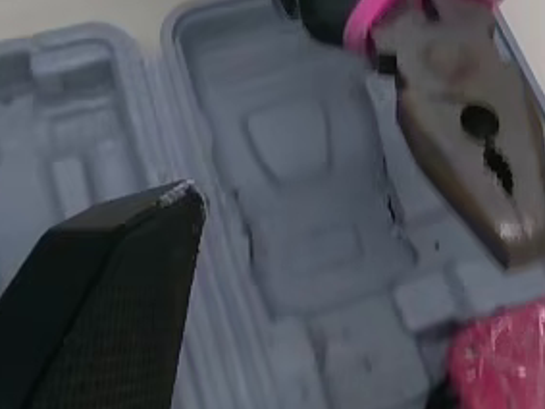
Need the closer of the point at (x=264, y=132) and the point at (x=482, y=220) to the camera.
The point at (x=482, y=220).

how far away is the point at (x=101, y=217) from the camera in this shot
About 8 cm.

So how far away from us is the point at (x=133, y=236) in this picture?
About 8 cm.

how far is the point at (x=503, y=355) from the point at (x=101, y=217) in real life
About 16 cm.

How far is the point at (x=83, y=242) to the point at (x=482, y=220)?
About 8 cm.

